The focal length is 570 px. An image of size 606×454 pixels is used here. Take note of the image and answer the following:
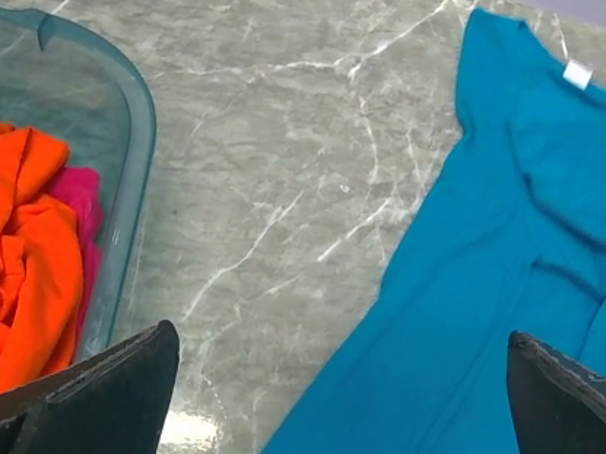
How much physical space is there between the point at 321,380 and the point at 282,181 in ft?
0.503

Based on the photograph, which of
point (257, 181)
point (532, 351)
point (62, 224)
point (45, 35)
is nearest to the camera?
point (532, 351)

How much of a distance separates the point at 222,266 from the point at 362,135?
16.4cm

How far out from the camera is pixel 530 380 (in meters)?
0.121

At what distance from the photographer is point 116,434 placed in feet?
0.375

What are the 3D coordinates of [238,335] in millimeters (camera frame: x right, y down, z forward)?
(-42, 71, 379)

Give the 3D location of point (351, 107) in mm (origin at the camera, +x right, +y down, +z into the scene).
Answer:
(41, -100, 486)

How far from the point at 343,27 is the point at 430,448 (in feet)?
1.206

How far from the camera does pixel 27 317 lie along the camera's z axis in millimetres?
284

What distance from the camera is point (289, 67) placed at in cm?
49.1

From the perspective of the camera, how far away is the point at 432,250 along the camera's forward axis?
428 millimetres

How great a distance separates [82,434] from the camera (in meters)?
0.102

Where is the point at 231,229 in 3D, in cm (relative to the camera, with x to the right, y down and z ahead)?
(-5.0, 0.3, 41.3)

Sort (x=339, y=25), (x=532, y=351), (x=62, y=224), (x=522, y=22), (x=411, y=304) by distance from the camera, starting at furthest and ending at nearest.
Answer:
(x=522, y=22), (x=339, y=25), (x=411, y=304), (x=62, y=224), (x=532, y=351)

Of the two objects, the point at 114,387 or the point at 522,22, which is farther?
the point at 522,22

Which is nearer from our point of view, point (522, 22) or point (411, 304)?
point (411, 304)

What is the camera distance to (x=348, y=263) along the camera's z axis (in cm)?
41.8

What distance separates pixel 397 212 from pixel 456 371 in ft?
0.430

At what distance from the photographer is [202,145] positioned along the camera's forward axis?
0.441 metres

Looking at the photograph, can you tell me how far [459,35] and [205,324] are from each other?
0.372m

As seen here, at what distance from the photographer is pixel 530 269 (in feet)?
1.429

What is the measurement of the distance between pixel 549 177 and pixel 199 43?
12.42 inches
